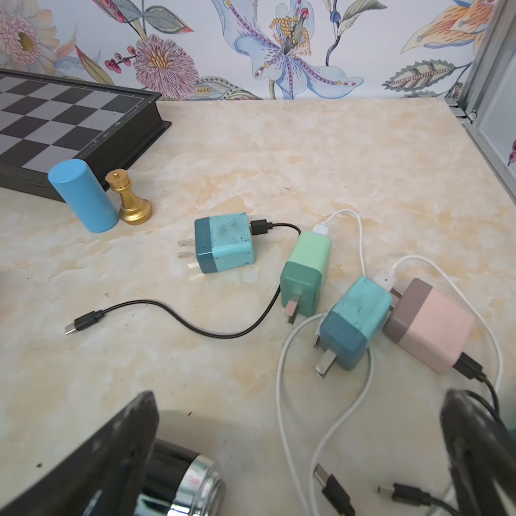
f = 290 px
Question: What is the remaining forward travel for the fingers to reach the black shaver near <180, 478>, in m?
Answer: Measured along the approach axis, the fingertips are short of the black shaver near <180, 478> by 0.014 m.

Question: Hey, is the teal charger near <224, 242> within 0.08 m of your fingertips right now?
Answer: no

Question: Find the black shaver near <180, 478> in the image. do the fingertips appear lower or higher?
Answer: The fingertips are higher in the image.

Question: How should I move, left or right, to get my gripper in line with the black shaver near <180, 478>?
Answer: Compared with the jaws, the black shaver near <180, 478> is off to the left.

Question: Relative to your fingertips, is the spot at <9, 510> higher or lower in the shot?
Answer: The spot at <9, 510> is lower in the shot.

